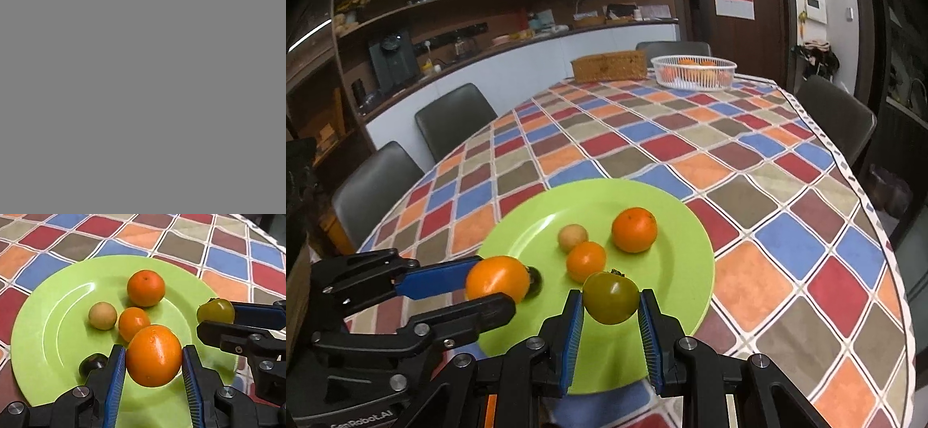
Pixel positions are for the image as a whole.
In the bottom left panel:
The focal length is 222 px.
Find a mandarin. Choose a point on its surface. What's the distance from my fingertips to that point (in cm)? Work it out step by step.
Where the fingertips would meet: pixel (153, 352), depth ≈ 13.1 cm
Mandarin: pixel (145, 288), depth ≈ 22.2 cm
Forward = object depth - fingertip depth = 22.2 - 13.1 = 9.1 cm
Right of the fingertips ≈ -0.8 cm
Down from the fingertips ≈ -4.2 cm
Straight-line distance = sqrt(forward^2 + right^2 + down^2) = sqrt(9.1^2 + (-0.8)^2 + (-4.2)^2) = 10.1 cm
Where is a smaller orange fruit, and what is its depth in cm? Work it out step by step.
Location: (134, 323)
Edges: (118, 333), (144, 311)
Size in pixels = sqrt((144 - 118)^2 + (333 - 311)^2) = 34 px
Actual size ≈ 3.1 cm
Distance from the camera = focal length * actual size / size in pixels = 222 * 3.1 / 34 = 20.2 cm
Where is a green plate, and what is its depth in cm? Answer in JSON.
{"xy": [40, 334], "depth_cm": 18.9}
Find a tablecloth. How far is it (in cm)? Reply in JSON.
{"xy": [70, 222], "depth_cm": 37.4}
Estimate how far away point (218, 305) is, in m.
0.155
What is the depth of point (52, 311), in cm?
21.2
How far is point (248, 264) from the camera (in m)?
0.338
